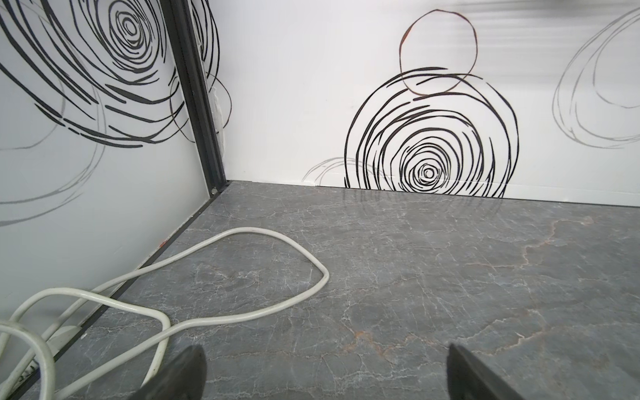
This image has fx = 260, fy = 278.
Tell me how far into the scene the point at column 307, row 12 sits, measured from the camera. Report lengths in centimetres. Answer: Depth: 44 cm.
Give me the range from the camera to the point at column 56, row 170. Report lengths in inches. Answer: Estimated at 11 in.
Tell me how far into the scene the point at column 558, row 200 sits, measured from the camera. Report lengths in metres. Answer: I'd estimate 0.48 m.
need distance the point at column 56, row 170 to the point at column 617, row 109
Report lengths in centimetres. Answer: About 78 cm, straight-line.
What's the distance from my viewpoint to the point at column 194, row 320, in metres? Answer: That's 0.26 m.
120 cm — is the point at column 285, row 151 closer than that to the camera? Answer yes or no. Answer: yes
